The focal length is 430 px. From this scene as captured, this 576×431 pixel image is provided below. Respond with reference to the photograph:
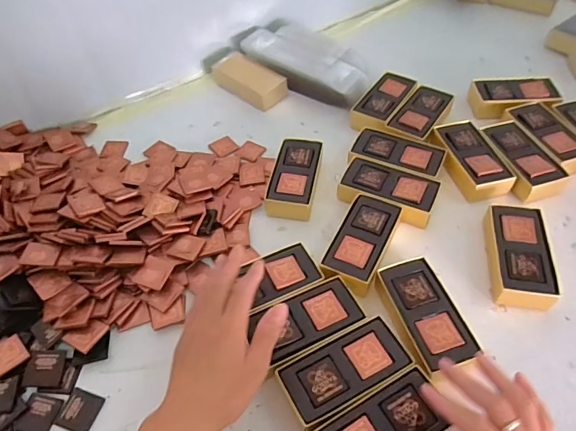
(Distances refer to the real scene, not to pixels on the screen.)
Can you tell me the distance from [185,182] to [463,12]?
66.5 cm

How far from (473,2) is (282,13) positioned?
397 mm

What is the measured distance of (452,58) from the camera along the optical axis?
0.761 meters

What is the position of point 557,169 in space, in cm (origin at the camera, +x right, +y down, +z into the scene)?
(33.2, -5.7, 53.5)

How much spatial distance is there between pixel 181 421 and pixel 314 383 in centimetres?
12.3

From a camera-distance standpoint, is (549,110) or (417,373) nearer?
(417,373)

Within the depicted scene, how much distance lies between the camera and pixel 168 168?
1.927 ft

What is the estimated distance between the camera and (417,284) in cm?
43.7

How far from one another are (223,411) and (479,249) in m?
0.344

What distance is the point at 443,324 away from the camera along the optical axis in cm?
41.0

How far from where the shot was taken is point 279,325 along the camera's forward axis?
1.191 ft

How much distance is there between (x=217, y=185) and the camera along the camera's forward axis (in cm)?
56.3

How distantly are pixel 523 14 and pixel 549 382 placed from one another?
2.371ft

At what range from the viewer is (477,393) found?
33.4 centimetres

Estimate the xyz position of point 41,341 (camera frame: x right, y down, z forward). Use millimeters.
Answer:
(-250, 127, 438)

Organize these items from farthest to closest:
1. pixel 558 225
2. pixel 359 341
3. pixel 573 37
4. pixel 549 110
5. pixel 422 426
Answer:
pixel 573 37
pixel 549 110
pixel 558 225
pixel 359 341
pixel 422 426

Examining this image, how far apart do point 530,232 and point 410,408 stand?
24.1 cm

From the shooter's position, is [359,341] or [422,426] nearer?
[422,426]

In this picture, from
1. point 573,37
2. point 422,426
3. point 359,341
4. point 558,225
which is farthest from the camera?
point 573,37

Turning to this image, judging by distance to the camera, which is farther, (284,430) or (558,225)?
(558,225)

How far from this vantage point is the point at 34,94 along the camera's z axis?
650mm

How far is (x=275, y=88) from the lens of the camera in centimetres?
67.6

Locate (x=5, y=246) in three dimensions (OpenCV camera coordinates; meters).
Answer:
(-0.315, 0.035, 0.483)
